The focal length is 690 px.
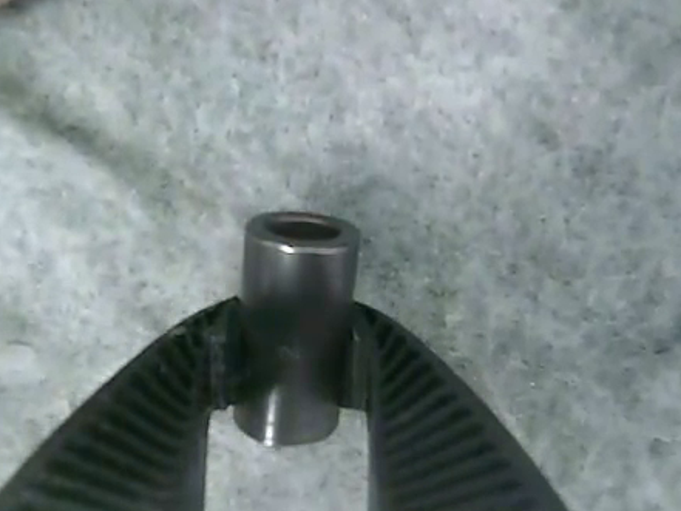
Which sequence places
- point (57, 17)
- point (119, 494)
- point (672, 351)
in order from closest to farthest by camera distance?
point (119, 494)
point (57, 17)
point (672, 351)

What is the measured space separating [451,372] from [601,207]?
4.7 centimetres

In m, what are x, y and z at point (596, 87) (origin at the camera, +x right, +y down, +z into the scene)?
(0.047, -0.031, 0.125)

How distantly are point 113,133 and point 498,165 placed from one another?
69 millimetres

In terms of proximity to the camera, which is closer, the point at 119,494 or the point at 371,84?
the point at 119,494

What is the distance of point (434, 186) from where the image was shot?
12.7 cm

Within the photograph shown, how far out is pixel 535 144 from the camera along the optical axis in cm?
12.7

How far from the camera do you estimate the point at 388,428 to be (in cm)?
9.9

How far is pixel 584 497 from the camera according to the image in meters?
0.144

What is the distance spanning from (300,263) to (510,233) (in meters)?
0.045

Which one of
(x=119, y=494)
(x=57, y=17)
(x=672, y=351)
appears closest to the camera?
(x=119, y=494)

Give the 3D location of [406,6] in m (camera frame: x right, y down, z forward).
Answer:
(0.012, -0.044, 0.120)

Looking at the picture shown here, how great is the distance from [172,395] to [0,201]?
50 millimetres

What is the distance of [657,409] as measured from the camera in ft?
0.461

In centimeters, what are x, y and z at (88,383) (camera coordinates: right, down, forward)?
(-4.7, 2.4, 13.1)

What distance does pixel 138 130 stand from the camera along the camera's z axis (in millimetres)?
121

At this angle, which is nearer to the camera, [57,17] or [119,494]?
[119,494]

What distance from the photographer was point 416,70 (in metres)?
0.122

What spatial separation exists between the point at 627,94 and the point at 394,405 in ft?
0.235

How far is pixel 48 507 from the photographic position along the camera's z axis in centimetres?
8.1

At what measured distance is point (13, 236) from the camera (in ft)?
0.406

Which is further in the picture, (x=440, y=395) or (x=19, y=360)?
(x=19, y=360)

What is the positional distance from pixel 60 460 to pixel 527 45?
9.9 cm
